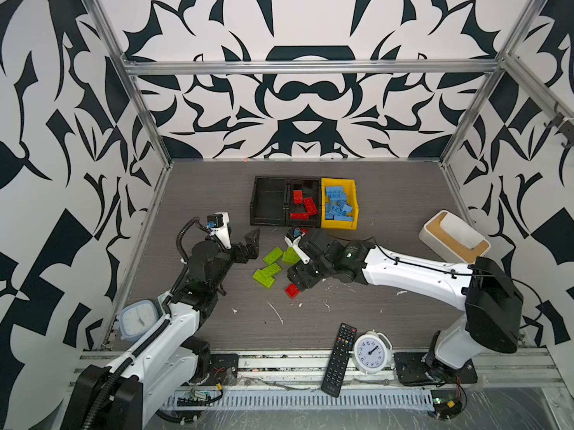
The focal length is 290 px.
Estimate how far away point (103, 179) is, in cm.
88.1
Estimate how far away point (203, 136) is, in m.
1.188
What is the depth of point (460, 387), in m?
0.717
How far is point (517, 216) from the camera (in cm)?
88.8
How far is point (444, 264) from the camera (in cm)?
50.0
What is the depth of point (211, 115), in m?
1.119
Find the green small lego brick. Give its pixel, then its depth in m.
(274, 254), 0.959 m
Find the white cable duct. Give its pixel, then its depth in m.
(224, 399), 0.717 m
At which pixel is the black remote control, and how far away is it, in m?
(344, 339), 0.792 m
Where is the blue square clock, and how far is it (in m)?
(135, 317), 0.809 m
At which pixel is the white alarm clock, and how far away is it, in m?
(372, 353), 0.759 m
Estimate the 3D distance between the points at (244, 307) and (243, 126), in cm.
66.2
